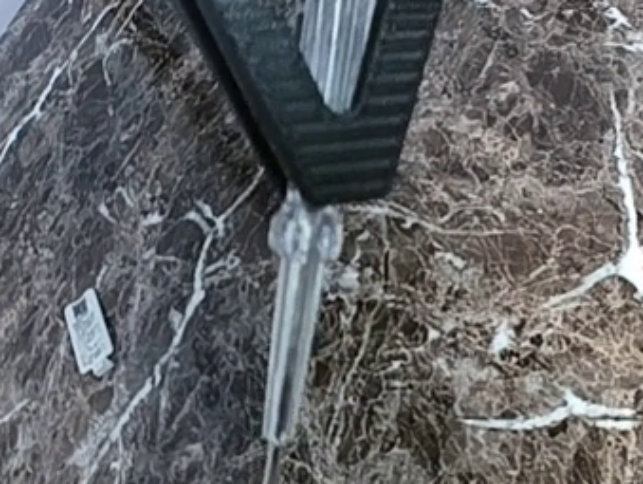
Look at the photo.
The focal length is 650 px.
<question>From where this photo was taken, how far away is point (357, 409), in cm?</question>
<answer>Estimated at 28 cm.</answer>
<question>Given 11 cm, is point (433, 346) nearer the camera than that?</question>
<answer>No.</answer>
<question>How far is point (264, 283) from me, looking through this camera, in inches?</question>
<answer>13 in or so.</answer>
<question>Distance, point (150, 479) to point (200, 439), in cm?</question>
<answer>roughly 3 cm</answer>
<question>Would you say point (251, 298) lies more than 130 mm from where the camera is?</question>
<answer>Yes.</answer>
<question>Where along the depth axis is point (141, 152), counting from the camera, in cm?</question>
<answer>42 cm, roughly.</answer>
